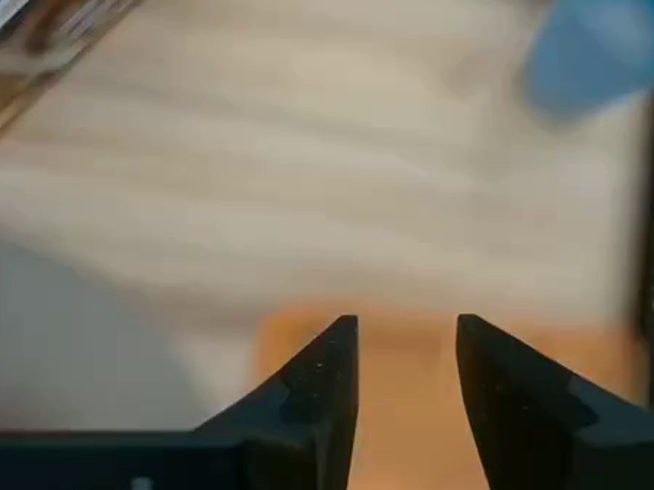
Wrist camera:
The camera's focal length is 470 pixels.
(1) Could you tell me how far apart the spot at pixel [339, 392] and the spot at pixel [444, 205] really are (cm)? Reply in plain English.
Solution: They're about 25.4 cm apart.
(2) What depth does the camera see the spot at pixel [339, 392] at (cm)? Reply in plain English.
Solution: About 7.3 cm.
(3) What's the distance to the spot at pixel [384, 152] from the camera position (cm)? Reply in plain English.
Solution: It's about 31.6 cm away.
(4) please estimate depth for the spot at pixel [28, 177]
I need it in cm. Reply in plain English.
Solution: Roughly 32.3 cm from the viewpoint.
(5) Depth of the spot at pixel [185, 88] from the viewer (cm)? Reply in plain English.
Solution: The spot at pixel [185, 88] sits about 32.8 cm away.
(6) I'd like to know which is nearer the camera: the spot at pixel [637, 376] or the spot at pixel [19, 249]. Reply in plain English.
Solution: The nearer one is the spot at pixel [637, 376].
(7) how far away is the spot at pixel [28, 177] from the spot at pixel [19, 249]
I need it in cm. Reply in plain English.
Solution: Just about 4.8 cm.
